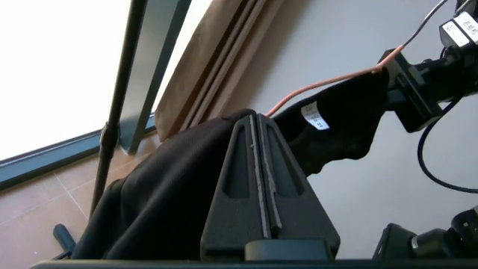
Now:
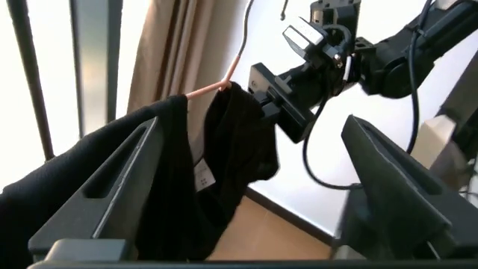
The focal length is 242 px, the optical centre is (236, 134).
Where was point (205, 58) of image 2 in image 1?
[255, 57]
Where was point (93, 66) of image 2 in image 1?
[150, 38]
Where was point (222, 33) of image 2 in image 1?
[278, 37]
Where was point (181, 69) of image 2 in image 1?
[230, 62]
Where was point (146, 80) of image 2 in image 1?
[194, 64]
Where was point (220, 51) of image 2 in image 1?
[272, 53]
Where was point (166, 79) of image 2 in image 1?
[213, 68]
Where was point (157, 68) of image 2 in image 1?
[208, 55]
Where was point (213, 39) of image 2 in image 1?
[268, 41]
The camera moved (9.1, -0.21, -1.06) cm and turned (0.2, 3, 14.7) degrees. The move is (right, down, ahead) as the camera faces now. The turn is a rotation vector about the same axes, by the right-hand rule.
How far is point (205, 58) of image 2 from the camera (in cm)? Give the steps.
Same point in image 1: (255, 57)
Lens distortion: small
With the camera's turn undone = (255, 57) rotated by (-0.2, -3, -14.7) degrees = (222, 57)
Disparity in x = 222 - 205 = 17 px
Pixels from centre = 222 - 236 = -14 px
Depth = (focal length * move right - pixels from centre * move ahead) / disparity = (242 * 9.1 - (-14) * (-1.06)) / 17 = (2202.2 - 14.84) / 17 = 2187.36 / 17 = 128.7 cm
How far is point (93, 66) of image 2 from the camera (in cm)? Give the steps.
Same point in image 1: (150, 38)
Lens distortion: small
With the camera's turn undone = (150, 38) rotated by (-0.2, -3, -14.7) degrees = (114, 64)
Disparity in x = 114 - 93 = 21 px
Pixels from centre = 114 - 236 = -122 px
Depth = (focal length * move right - pixels from centre * move ahead) / disparity = (242 * 9.1 - (-122) * (-1.06)) / 21 = (2202.2 - 129.32) / 21 = 2072.88 / 21 = 98.7 cm
